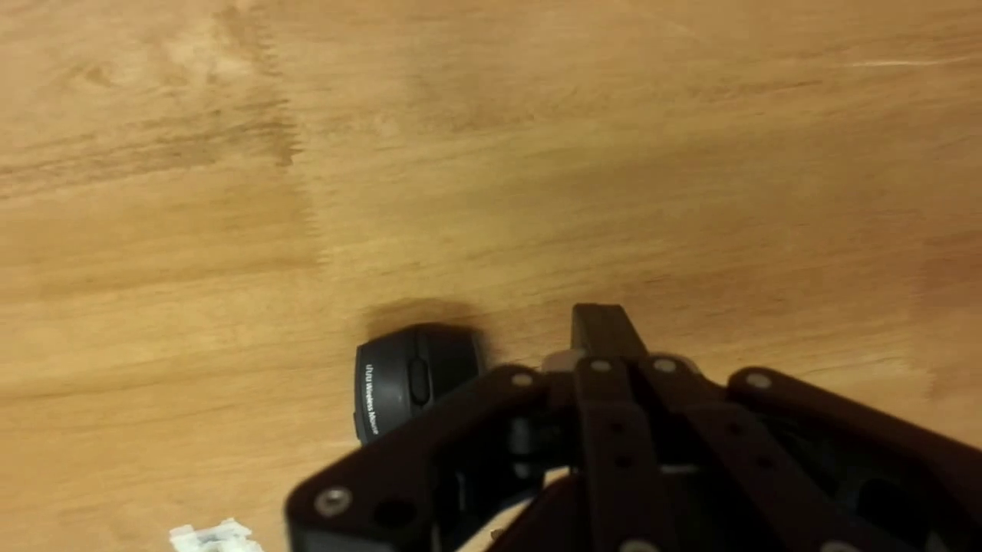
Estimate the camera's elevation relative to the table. The camera is at 233 mm.
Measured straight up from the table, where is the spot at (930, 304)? Its height is 0 mm.
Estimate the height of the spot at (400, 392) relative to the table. It's 32 mm up.
